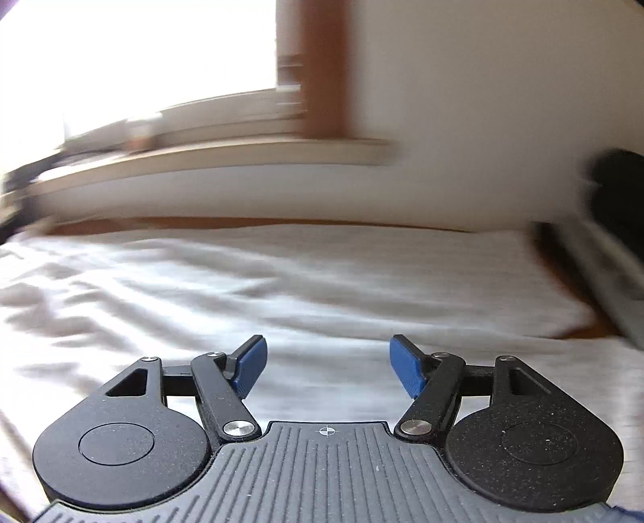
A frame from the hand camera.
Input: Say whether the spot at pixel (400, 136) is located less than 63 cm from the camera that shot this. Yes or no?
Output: Yes.
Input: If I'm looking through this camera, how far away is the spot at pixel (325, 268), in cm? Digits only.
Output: 28.8
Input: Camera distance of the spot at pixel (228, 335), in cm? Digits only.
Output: 20.0
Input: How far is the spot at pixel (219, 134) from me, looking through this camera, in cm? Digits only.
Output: 46.0
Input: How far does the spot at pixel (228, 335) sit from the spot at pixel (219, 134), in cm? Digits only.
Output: 40.0
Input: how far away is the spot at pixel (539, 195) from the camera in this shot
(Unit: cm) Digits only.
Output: 33.3
